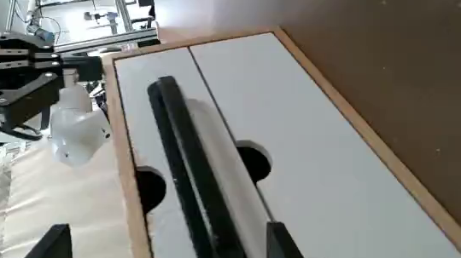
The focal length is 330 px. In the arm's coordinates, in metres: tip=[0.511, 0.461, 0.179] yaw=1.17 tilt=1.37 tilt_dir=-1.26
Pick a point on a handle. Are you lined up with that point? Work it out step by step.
Handle: pixel (194, 183)
Where the gripper would land if it went straight down: right of the image
Offset right in the image ≈ -0.043 m
Offset up in the image ≈ -0.042 m
Image right, in the arm's axes = (cos(yaw), sin(yaw)) = (cos(1.17), sin(1.17)) = (0.390, 0.921)
Image up, in the arm's axes = (-sin(yaw), cos(yaw)) = (-0.921, 0.390)
Move = offset right × image right + offset up × image up = -0.043 × (0.390, 0.921) + (-0.042) × (-0.921, 0.390) = (0.022, -0.056) m
Goal = tip + move = (0.511, 0.461) + (0.022, -0.056) = (0.533, 0.405) m
Distance to move = √(0.022² + (-0.056)²) = 0.060 m
Lined up (within 0.02 m)? 0.060 ≥ 0.02, so no
